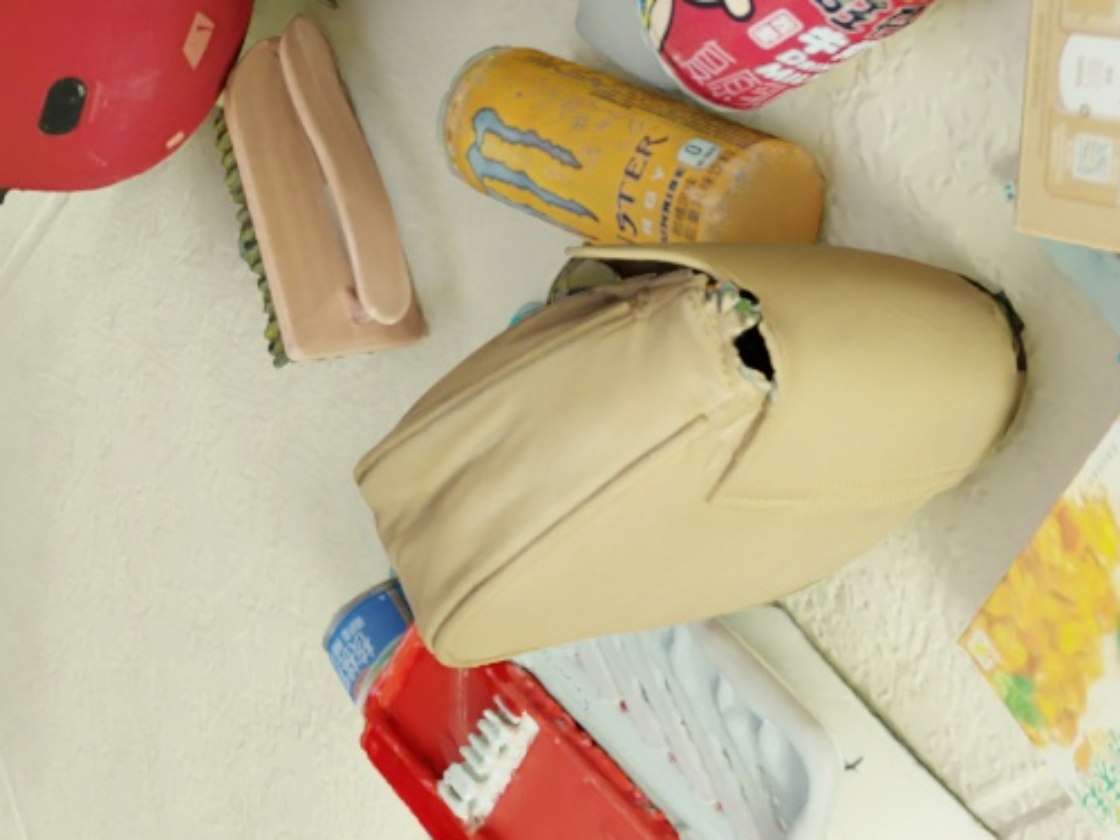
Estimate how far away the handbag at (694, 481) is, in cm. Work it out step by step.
Opposite edges: (355, 485), (1025, 345)
Actual size across the view ~ 20.1 cm
Size in pixels = sqrt((1025 - 355)**2 + (485 - 345)**2) = 684 px
Focal length ~ 2060 px
Depth = focal length * actual size / size in pixels = 2060 * 20.1 / 684 = 60.5 cm
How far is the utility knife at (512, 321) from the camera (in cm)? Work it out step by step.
Opposite edges: (539, 299), (389, 588)
Actual size across the view ~ 13.3 cm
Size in pixels = sqrt((539 - 389)**2 + (588 - 299)**2) = 326 px
Depth = focal length * actual size / size in pixels = 2060 * 13.3 / 326 = 84.0 cm
